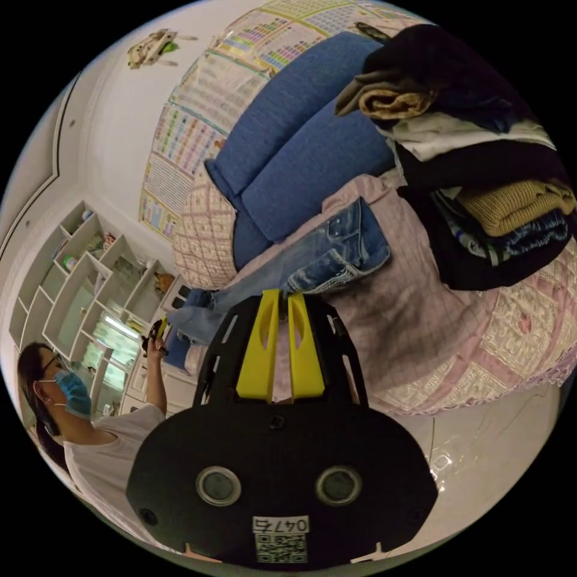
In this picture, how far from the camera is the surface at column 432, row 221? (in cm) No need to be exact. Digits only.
27
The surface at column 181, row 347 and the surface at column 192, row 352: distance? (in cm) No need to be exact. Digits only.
23
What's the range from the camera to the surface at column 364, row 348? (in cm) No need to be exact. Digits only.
32
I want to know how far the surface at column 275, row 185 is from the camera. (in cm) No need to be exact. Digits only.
74
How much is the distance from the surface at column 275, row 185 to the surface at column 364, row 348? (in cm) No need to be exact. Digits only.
80
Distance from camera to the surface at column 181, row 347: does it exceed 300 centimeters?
no
